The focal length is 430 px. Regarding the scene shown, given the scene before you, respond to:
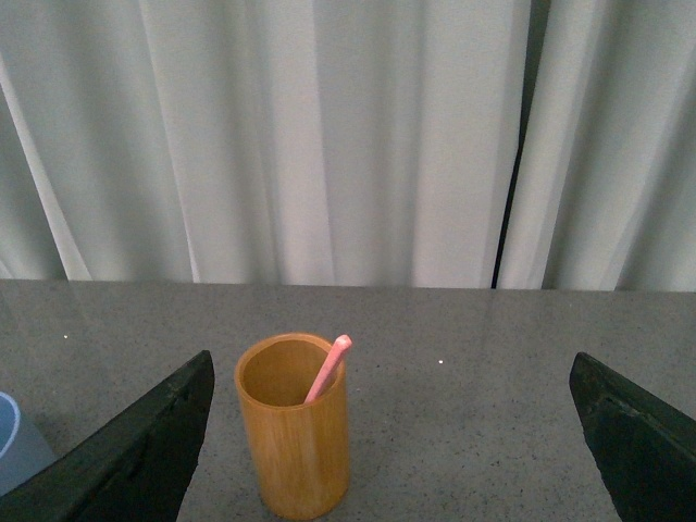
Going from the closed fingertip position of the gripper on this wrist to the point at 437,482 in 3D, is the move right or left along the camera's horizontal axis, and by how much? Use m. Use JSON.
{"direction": "right", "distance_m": 0.069}

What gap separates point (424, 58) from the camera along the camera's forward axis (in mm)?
494

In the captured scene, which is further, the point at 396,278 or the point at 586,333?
the point at 396,278

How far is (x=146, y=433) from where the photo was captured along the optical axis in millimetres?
72

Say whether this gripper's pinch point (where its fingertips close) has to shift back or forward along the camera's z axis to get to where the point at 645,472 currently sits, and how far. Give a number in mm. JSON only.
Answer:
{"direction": "back", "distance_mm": 23}

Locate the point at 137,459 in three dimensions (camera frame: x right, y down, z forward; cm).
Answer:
(-3.4, 3.1, 7.0)

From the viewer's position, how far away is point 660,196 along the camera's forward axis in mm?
589

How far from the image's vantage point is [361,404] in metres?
0.45

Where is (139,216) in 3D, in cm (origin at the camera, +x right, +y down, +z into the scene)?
(-31.4, -7.4, 64.7)

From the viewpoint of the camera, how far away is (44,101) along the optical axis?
1.719 ft

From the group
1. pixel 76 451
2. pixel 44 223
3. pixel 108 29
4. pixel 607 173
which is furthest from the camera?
pixel 44 223

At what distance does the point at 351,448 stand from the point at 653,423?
1.178ft

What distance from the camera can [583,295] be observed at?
2.024 feet

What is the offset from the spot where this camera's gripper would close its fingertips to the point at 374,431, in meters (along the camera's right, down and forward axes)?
(0.017, 0.137, 0.318)

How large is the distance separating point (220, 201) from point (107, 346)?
0.766ft

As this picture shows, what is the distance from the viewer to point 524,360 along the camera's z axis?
1.650 feet

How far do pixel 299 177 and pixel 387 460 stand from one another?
13.96 inches

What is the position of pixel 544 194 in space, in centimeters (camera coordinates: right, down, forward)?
(25.5, -9.5, 56.4)

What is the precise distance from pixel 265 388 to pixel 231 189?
330mm

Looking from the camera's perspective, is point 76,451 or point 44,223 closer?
point 76,451

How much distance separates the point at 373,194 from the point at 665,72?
36.0 cm

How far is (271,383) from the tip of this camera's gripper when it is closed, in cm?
26.8

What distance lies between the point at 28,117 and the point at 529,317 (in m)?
0.68

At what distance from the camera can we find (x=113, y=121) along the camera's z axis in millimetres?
566

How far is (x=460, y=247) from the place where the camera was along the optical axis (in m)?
0.61

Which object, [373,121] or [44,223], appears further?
[44,223]

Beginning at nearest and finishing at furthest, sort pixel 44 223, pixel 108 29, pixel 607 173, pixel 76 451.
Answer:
pixel 76 451 < pixel 108 29 < pixel 607 173 < pixel 44 223
